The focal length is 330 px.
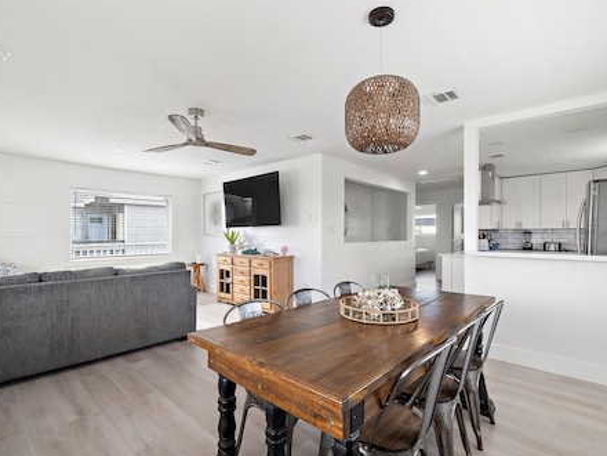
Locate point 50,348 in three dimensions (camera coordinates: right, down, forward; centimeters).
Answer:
(-225, 107, 290)

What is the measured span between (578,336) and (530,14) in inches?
107

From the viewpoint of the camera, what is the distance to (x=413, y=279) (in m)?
7.84

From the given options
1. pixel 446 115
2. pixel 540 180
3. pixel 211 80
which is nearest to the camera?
pixel 211 80

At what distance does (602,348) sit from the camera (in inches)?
112

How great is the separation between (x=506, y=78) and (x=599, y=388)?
2626 mm

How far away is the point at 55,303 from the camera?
2.95 meters

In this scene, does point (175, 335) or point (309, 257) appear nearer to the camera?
point (175, 335)

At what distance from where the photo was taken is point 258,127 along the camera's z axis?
12.3ft

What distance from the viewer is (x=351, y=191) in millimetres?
6772

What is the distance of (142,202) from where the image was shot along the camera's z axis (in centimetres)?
676

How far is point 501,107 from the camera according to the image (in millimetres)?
3123

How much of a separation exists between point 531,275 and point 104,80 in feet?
13.7

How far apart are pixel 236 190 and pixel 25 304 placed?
368cm

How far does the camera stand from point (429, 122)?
3.53 m

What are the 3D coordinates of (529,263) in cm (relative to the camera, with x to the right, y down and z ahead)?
(218, 34, 320)

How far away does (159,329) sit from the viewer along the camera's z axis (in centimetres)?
361

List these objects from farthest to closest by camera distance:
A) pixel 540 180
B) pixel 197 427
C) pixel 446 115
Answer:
pixel 540 180, pixel 446 115, pixel 197 427

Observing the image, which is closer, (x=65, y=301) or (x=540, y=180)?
(x=65, y=301)

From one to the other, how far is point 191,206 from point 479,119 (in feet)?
19.4

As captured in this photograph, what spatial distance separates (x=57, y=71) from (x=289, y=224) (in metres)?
3.69

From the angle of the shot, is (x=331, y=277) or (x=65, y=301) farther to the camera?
(x=331, y=277)

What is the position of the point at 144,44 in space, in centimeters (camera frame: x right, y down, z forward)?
(-103, -118, 210)
